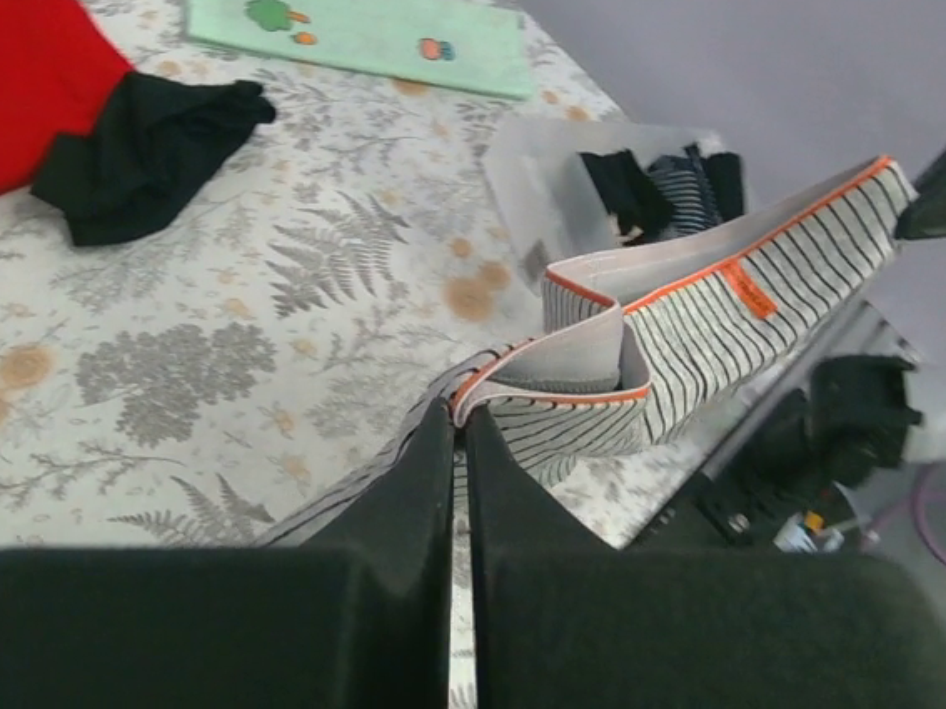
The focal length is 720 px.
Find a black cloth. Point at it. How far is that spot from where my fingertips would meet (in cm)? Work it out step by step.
Where the fingertips would meet: pixel (463, 407), depth ≈ 14.9 cm
Black cloth: pixel (124, 174), depth ≈ 50.2 cm
Ahead = object depth - fingertip depth = 50.2 - 14.9 = 35.3 cm
Right of the fingertips ≈ -24.4 cm
Down from the fingertips ≈ -11.9 cm
Total distance = √(ahead² + right² + down²) = √(35.3² + (-24.4)² + (-11.9)²) = 44.5 cm
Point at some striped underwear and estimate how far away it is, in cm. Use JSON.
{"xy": [768, 284], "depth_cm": 26.1}
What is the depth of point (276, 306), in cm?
55.1
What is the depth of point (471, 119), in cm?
75.0
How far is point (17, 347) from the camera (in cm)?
46.2
